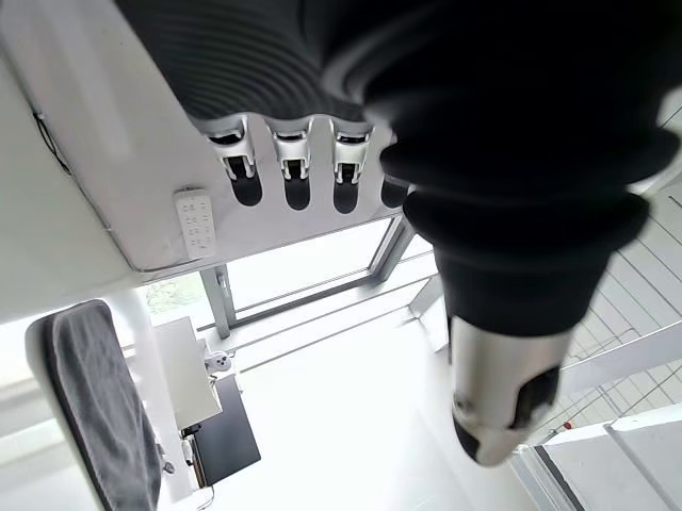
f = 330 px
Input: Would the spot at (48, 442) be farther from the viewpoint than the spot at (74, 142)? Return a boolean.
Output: False
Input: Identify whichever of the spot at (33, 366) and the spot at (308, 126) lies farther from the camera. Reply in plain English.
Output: It's the spot at (33, 366).
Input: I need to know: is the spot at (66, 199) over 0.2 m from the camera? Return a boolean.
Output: True
